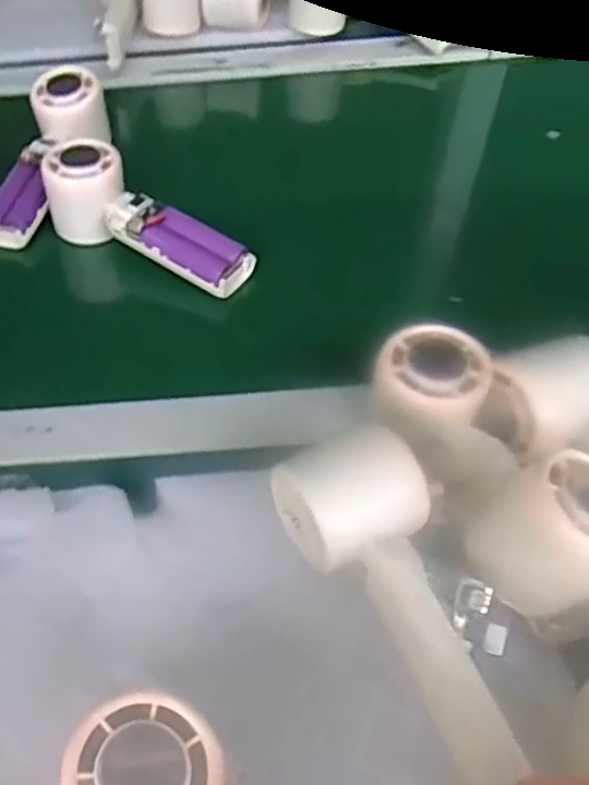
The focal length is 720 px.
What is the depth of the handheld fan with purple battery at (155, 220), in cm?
49.8
